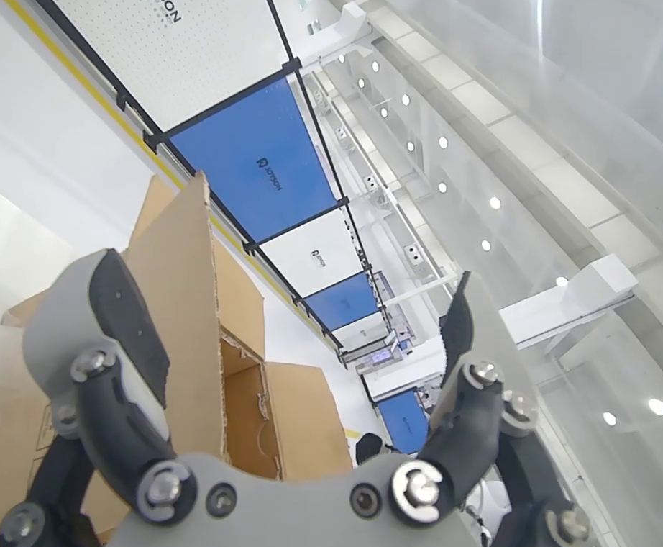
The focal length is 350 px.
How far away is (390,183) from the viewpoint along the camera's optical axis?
9412 millimetres

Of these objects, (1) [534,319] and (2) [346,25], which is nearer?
(1) [534,319]

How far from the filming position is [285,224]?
334.5cm

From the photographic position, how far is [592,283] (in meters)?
6.16

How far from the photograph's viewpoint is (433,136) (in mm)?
9064

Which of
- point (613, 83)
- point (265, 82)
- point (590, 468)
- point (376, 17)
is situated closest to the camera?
point (265, 82)

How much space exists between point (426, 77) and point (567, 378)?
784.2cm

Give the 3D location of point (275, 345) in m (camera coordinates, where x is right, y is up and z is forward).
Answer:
(-0.502, -0.658, 3.121)

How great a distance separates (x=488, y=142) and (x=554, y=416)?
6.16 meters

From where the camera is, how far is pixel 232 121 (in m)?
2.33

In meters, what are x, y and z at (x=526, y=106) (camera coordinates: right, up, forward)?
(4.088, 3.506, 7.315)

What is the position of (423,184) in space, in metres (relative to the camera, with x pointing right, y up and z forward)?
(2.502, 2.418, 9.529)

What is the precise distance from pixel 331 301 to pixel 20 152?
3889 mm

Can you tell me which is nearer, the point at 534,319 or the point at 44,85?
the point at 44,85

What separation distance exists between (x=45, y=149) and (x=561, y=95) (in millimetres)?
8205

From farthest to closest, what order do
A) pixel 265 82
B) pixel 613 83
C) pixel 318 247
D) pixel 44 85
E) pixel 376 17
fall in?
pixel 376 17
pixel 613 83
pixel 318 247
pixel 265 82
pixel 44 85

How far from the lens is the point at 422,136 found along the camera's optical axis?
930.6cm

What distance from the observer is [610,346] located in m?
6.98

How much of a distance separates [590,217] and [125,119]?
750.7cm

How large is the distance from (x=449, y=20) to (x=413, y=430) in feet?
29.44

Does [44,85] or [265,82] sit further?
[265,82]

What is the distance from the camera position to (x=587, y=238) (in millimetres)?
6667

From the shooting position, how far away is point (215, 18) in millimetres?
1792
